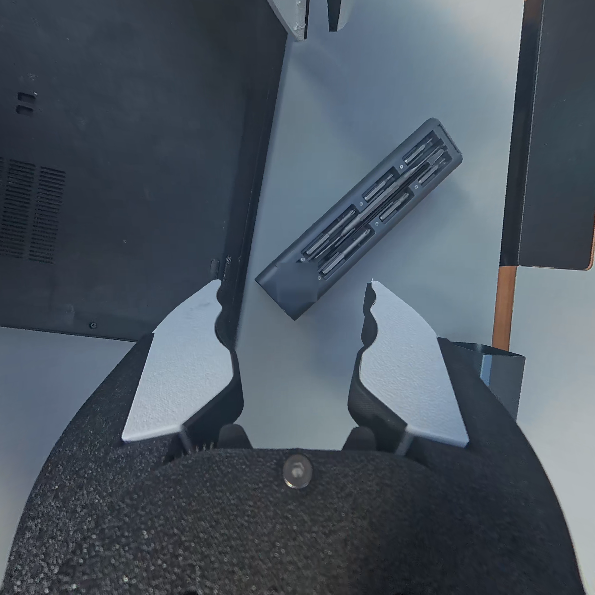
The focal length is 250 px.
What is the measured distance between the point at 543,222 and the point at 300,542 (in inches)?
13.09

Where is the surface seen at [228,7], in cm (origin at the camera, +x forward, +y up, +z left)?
(16.8, 19.5, 4.6)

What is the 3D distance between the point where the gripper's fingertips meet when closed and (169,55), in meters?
0.172

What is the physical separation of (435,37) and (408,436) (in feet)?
1.006

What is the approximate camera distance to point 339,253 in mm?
168

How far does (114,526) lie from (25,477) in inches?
8.89

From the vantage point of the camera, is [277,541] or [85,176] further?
[85,176]

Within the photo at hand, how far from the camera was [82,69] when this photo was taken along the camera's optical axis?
15.4 cm

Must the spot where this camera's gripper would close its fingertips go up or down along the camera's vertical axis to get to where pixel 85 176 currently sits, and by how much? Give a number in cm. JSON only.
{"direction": "up", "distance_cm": 6.8}

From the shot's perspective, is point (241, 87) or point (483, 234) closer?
point (241, 87)

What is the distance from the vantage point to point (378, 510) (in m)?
0.045

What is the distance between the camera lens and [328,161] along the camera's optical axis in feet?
0.657

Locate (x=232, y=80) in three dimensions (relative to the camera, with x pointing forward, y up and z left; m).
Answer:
(0.172, 0.150, 0.044)

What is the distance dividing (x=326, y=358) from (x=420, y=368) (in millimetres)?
138

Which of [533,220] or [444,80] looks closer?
[444,80]

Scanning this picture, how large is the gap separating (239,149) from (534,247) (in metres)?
0.285

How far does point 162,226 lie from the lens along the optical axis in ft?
0.555

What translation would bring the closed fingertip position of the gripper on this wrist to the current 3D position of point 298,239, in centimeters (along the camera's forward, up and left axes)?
(2.0, 3.0, -0.1)

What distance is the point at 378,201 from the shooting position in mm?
169

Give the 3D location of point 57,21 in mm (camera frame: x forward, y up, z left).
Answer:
(149, 165, 144)

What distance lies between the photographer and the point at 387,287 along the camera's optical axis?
21.8 cm

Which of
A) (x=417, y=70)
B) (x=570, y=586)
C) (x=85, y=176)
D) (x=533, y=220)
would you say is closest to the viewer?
(x=570, y=586)

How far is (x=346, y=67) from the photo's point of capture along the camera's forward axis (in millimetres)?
198

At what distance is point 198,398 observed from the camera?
6.7cm

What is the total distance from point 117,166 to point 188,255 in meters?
0.070

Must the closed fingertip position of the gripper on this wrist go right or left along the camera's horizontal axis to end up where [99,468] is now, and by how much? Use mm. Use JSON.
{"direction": "left", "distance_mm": 42}

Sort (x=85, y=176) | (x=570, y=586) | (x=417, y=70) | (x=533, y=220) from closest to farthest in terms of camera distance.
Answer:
(x=570, y=586) → (x=85, y=176) → (x=417, y=70) → (x=533, y=220)
